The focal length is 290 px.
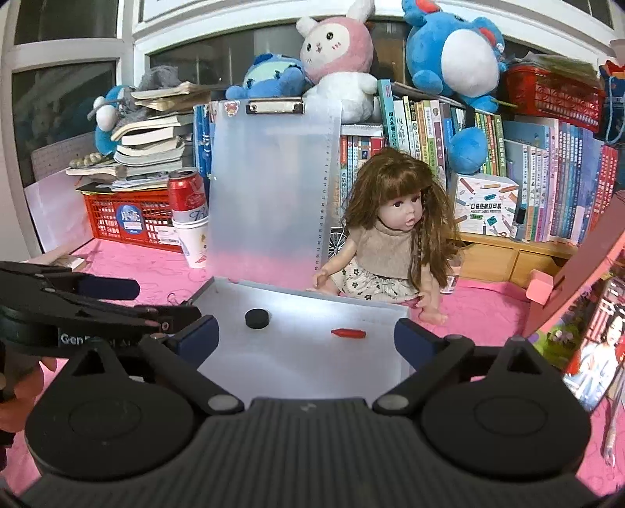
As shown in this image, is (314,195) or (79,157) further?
(79,157)

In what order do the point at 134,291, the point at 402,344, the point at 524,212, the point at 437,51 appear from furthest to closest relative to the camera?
the point at 524,212, the point at 437,51, the point at 134,291, the point at 402,344

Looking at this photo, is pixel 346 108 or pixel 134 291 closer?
pixel 134 291

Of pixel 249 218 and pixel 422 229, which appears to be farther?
pixel 249 218

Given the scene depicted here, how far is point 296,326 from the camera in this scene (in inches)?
14.96

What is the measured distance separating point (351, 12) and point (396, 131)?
29.5 cm

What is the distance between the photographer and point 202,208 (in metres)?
0.479

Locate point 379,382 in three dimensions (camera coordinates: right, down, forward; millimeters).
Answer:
(78, 151, 297)

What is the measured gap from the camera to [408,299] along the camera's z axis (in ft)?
1.362

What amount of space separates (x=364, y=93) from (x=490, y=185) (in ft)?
0.882

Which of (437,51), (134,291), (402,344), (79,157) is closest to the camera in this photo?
(402,344)

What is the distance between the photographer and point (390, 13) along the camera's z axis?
1.472ft

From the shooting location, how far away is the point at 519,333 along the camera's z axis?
343 mm

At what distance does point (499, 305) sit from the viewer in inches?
16.00

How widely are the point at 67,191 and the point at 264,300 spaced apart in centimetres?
61.3

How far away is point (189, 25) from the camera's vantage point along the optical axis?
565 mm

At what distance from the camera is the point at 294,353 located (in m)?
0.339

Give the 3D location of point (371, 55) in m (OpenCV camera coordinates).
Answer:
(0.116, -0.364, 0.451)

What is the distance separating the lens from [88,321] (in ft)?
0.309

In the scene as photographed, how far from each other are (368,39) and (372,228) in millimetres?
364

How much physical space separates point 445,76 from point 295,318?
45.5cm

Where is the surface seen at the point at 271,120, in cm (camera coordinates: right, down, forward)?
(-6.2, -20.9, 44.3)

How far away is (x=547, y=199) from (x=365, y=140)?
0.348 m
